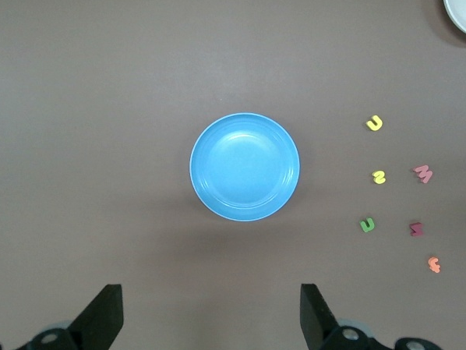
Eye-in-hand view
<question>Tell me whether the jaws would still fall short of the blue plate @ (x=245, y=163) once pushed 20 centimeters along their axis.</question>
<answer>yes</answer>
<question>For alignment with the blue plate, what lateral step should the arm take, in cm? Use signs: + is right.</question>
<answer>+3.6</answer>
